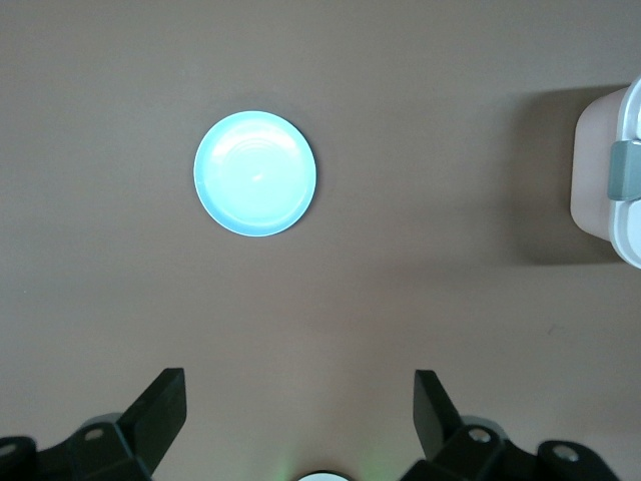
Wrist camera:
**How big is the gap between the gripper tips and the green-and-grey component at (624,185)? I need it in millimetres. Reply in plain English.**
About 443 millimetres straight-line.

